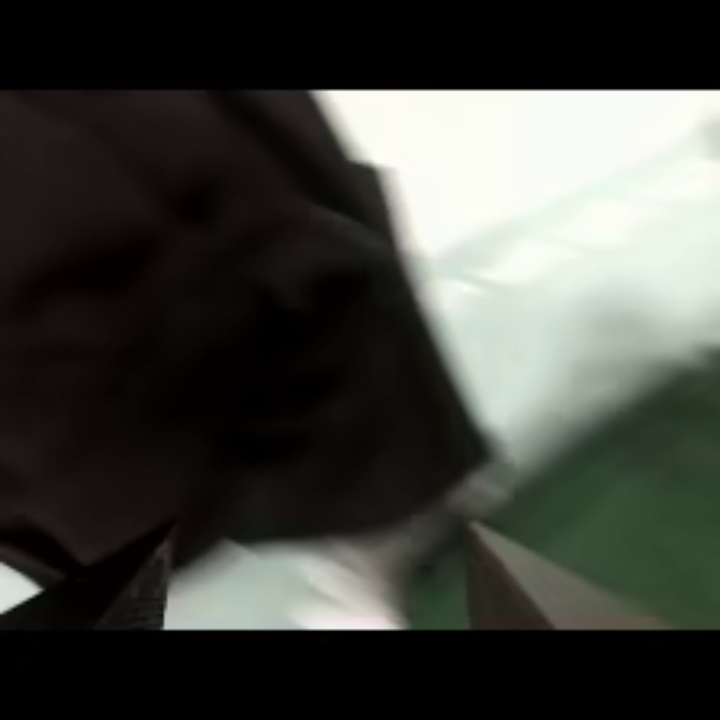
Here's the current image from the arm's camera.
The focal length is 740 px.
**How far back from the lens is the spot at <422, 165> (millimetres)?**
~310 mm

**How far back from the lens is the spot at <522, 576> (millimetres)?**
~157 mm

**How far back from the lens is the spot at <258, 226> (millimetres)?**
~314 mm

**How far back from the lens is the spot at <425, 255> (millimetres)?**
~314 mm

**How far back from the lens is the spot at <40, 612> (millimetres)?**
~138 mm

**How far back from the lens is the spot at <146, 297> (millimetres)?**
~319 mm

